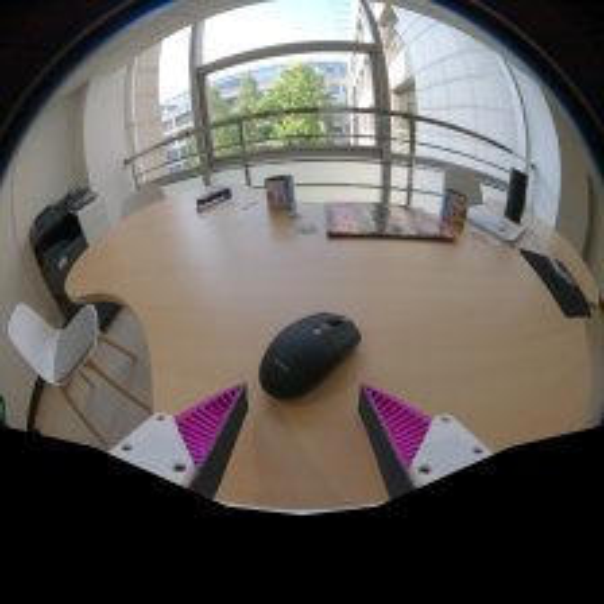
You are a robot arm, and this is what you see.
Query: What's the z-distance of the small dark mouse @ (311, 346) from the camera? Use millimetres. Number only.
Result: 204
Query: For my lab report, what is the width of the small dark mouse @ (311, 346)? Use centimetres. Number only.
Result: 5
